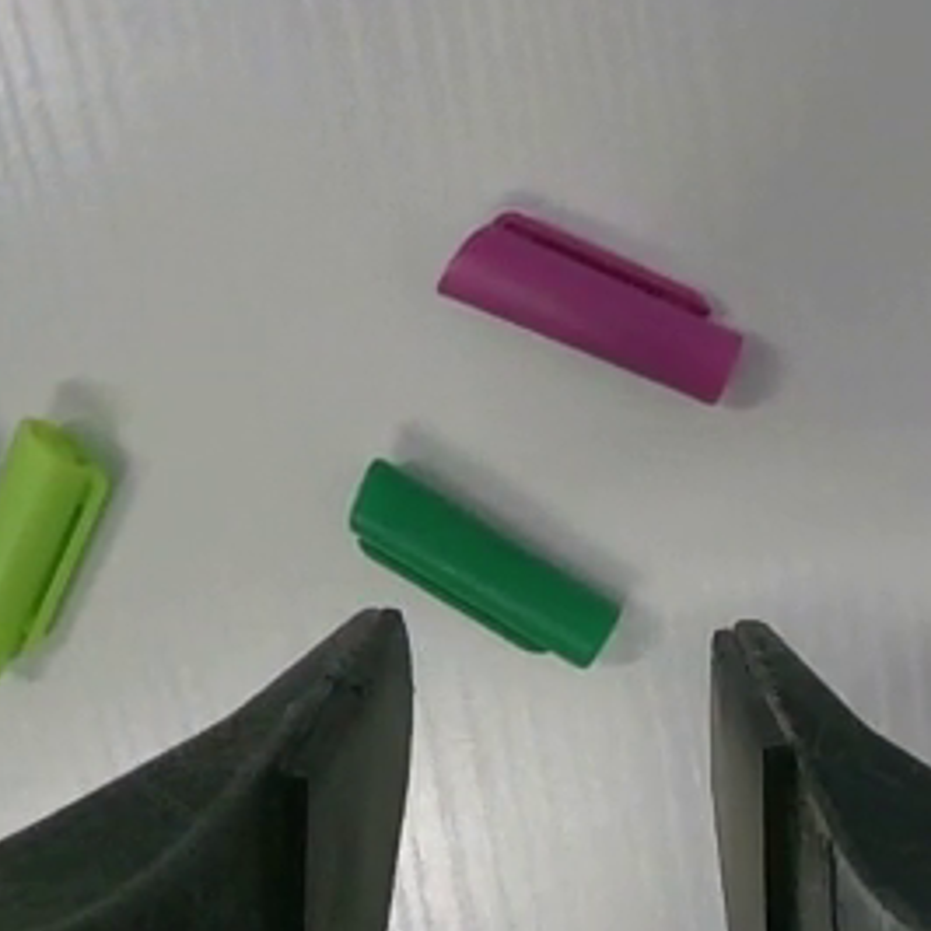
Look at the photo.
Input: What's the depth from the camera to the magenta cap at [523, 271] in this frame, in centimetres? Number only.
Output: 18.9
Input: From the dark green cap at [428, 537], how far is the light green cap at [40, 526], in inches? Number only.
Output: 2.3
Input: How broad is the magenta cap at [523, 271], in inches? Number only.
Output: 0.6
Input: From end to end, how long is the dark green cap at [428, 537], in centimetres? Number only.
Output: 4.0
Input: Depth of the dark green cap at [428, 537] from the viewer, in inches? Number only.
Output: 7.7
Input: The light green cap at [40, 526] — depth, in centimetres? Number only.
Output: 20.2
